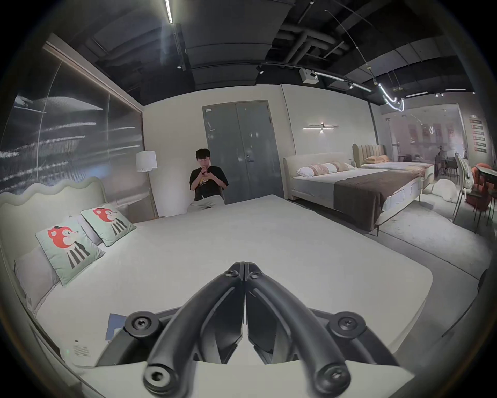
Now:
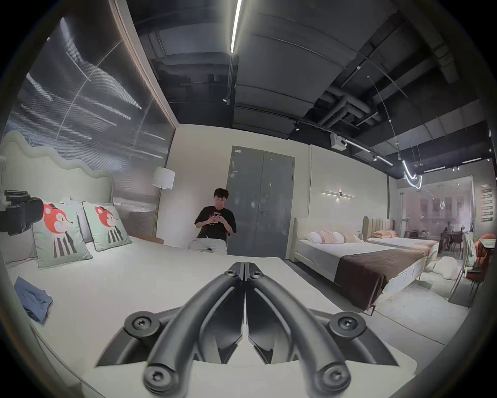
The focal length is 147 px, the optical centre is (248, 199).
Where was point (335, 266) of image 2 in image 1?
[331, 193]
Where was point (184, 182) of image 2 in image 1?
[167, 158]
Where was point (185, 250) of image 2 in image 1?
[185, 214]
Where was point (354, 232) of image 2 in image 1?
[345, 160]
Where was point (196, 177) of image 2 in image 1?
[177, 149]
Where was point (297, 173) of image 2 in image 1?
[274, 115]
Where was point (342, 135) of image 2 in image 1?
[311, 68]
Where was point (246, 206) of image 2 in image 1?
[233, 161]
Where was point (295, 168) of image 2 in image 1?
[270, 110]
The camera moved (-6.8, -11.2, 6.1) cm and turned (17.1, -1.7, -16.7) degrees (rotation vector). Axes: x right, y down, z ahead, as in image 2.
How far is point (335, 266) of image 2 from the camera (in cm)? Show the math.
In image 1: (331, 193)
Lens distortion: too large to triangulate
Depth ≈ 160.9 cm
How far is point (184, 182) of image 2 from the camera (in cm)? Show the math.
In image 1: (167, 158)
Lens distortion: too large to triangulate
Depth ≈ 284.3 cm
